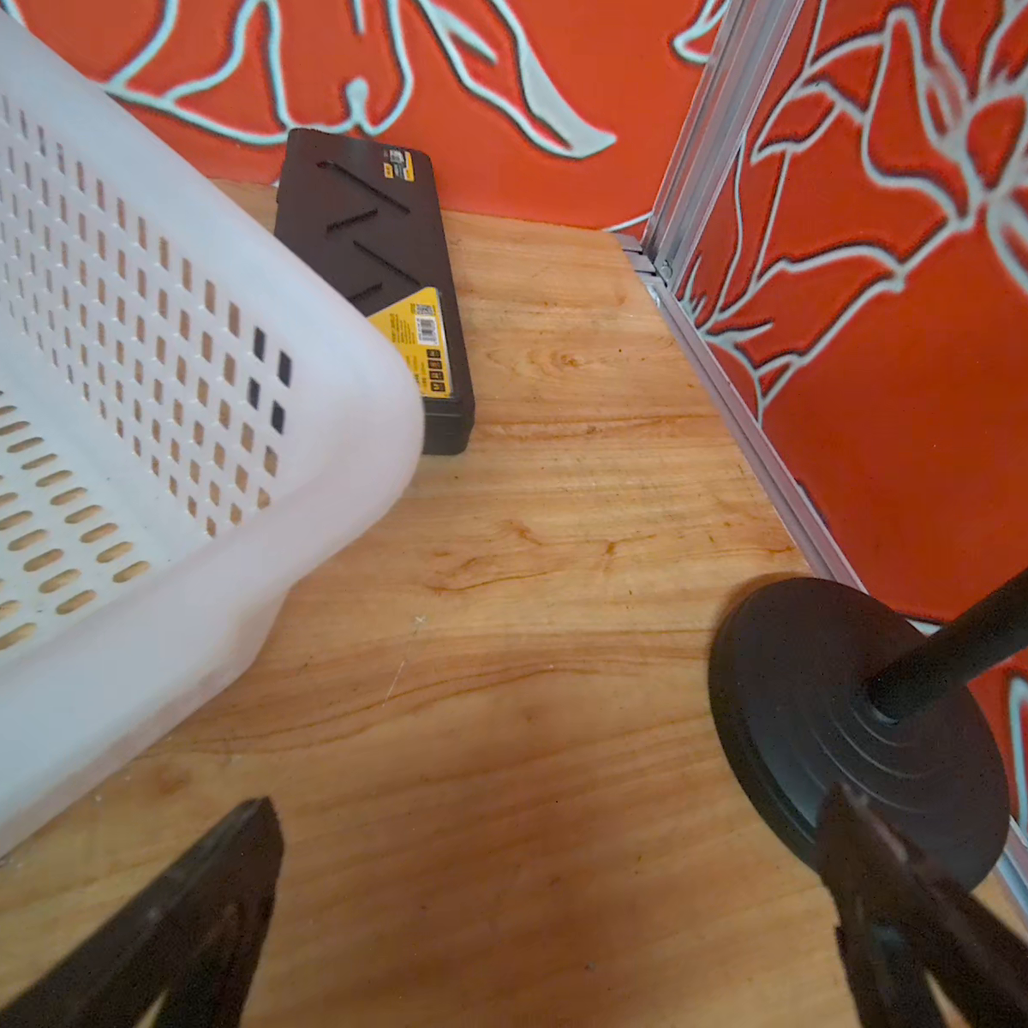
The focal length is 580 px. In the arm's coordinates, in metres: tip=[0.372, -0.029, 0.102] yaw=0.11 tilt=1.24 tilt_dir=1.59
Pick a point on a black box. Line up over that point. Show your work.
Black box: at (371, 257)
Spot straight below the gripper: (473, 933)
Offset right in the picture ≈ -0.087 m
Offset up in the picture ≈ 0.263 m
Picture right, in the arm's axes = (cos(yaw), sin(yaw)) = (cos(0.11), sin(0.11)) = (0.994, 0.110)
Picture up, in the arm's axes = (-sin(yaw), cos(yaw)) = (-0.110, 0.994)
Move = offset right · picture right + offset up · picture up = -0.087 · (0.994, 0.110) + 0.263 · (-0.110, 0.994) = (-0.115, 0.252) m
Target = tip + move = (0.372, -0.029) + (-0.115, 0.252) = (0.257, 0.223) m
Length of the move = √((-0.115)² + 0.252²) = 0.277 m
Lined up already (within 0.02 m)? 0.277 ≥ 0.02, so no
